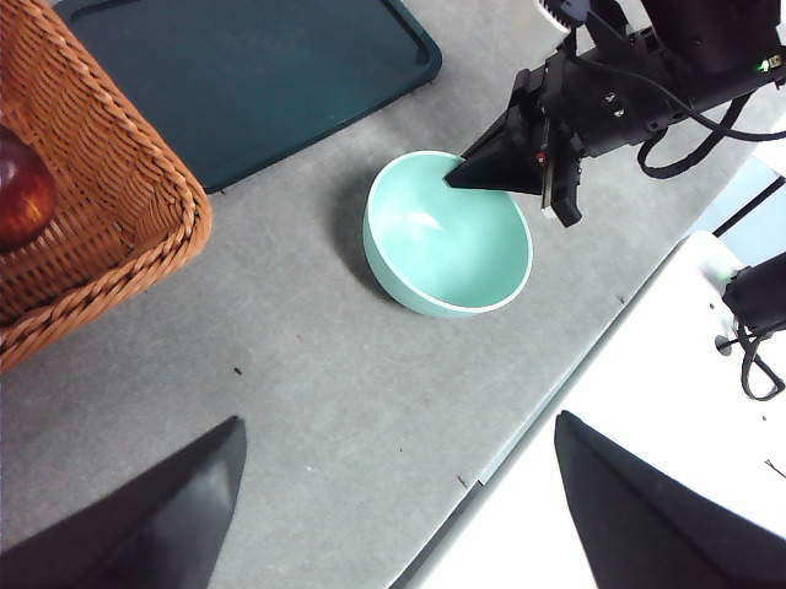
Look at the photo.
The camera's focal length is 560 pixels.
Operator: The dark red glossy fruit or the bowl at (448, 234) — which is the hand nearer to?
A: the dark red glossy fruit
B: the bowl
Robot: A
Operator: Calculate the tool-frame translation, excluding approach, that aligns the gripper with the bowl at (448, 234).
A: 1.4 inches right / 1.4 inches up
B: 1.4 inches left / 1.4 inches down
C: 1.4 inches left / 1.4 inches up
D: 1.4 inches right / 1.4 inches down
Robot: D
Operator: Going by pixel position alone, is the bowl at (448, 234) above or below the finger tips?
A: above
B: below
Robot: A
